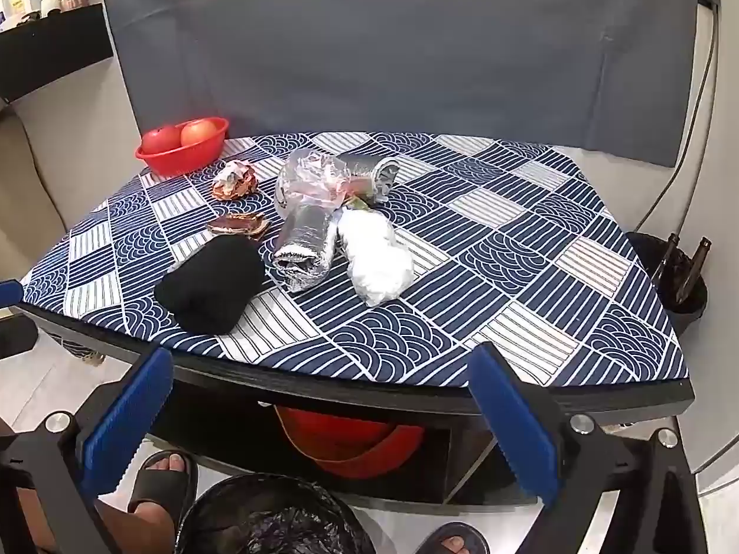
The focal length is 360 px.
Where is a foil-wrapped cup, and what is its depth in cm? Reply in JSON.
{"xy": [309, 232], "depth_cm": 31.8}
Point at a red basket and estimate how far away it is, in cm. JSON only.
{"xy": [181, 160], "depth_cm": 57.3}
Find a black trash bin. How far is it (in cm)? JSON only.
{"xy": [266, 547], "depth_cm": 41.9}
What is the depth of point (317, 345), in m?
0.270
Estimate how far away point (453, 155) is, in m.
0.533
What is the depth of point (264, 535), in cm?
43.7
